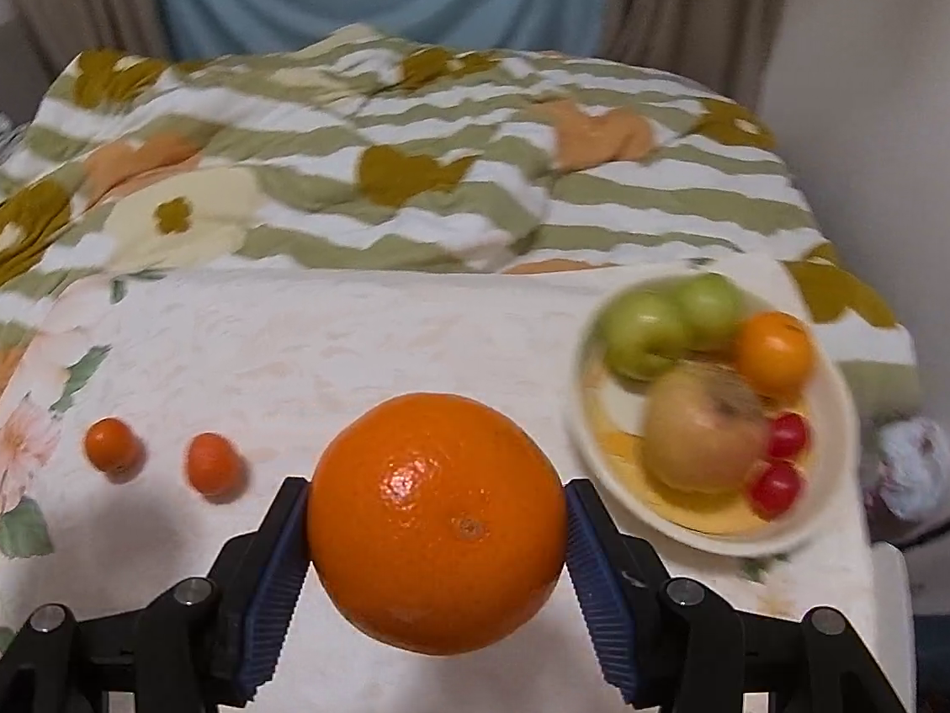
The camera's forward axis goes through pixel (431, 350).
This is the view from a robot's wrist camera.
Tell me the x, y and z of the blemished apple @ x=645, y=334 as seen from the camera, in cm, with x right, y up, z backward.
[12.1, 1.5, -27.9]
